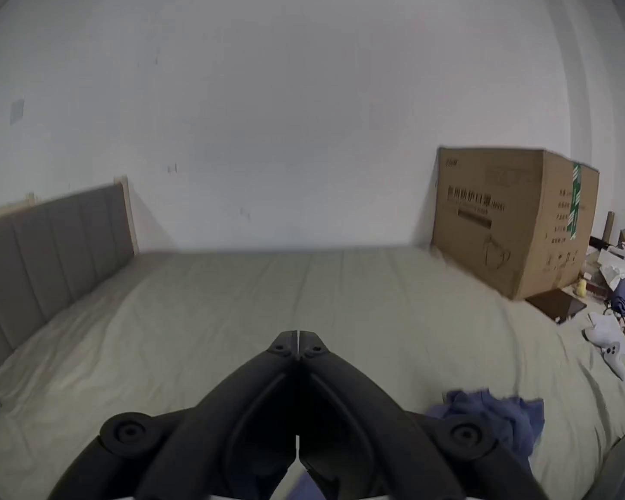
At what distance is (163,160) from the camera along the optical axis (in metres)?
0.92

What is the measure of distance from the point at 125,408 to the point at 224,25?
135.4 cm

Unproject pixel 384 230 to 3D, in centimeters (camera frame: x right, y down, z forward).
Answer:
(34.5, -9.0, 115.2)

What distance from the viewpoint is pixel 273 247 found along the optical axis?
44.28 inches

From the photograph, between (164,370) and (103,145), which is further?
(103,145)

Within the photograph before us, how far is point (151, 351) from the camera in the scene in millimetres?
451

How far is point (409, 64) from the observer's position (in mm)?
870

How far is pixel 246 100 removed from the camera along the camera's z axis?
2.876 ft

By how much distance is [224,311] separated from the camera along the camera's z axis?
0.63m

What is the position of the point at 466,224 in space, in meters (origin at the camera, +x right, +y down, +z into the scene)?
(0.647, -0.096, 0.904)

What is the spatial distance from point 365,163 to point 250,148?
19.97 inches

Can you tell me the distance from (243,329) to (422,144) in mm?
1077

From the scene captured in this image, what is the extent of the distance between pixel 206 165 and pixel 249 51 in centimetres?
54.3

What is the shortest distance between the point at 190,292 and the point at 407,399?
0.67 metres

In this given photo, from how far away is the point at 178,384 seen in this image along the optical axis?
385 millimetres

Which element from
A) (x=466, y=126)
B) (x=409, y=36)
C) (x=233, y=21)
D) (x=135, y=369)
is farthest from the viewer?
(x=466, y=126)

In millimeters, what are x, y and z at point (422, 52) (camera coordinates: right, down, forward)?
(552, -930, 848)

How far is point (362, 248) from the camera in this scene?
1.12m

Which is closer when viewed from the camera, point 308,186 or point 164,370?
point 164,370

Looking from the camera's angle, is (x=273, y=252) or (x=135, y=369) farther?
(x=273, y=252)

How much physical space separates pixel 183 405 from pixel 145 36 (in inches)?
56.73

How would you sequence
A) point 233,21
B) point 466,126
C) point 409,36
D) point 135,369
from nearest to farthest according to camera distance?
point 135,369 < point 233,21 < point 409,36 < point 466,126

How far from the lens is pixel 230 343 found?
0.52 meters
